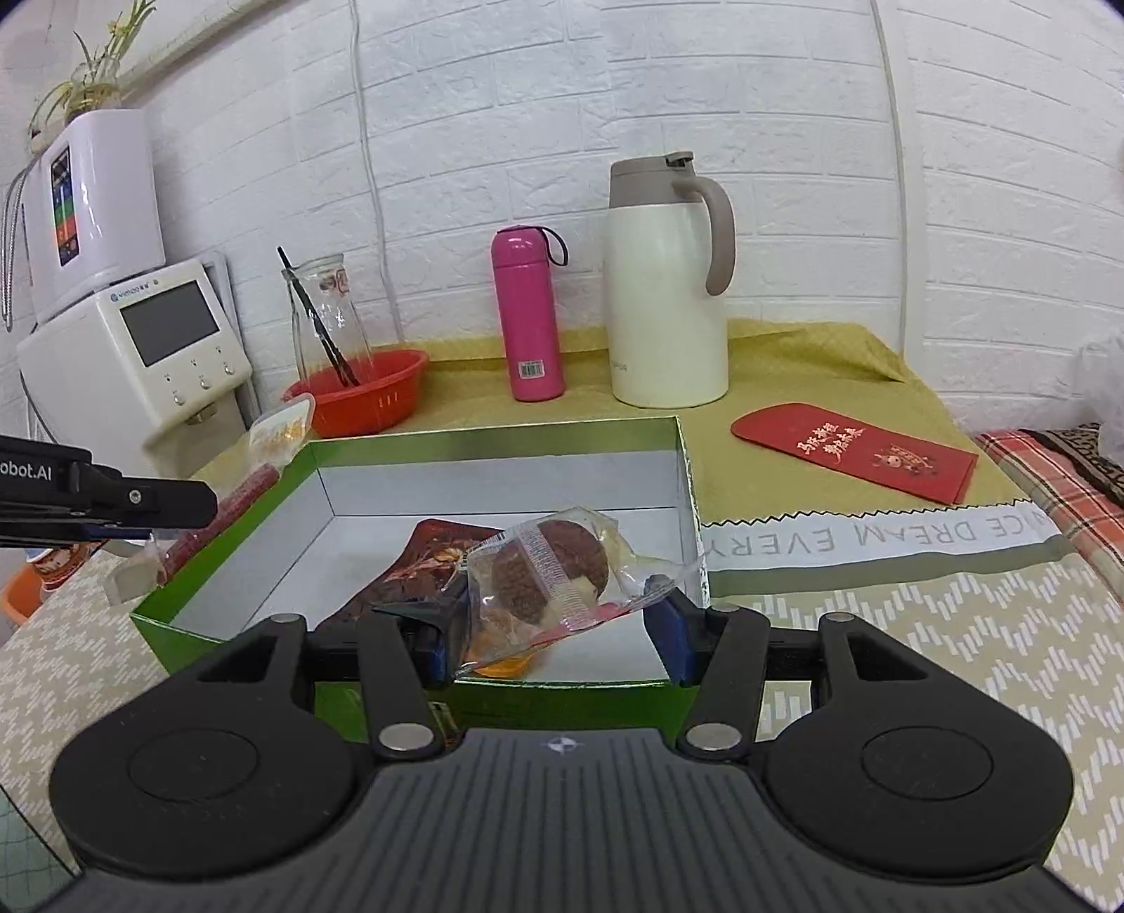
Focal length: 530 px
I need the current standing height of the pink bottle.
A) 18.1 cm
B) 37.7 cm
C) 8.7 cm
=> A) 18.1 cm
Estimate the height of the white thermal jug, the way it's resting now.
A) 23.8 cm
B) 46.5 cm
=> A) 23.8 cm
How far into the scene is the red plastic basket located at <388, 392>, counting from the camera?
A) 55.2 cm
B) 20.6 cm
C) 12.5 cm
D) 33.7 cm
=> A) 55.2 cm
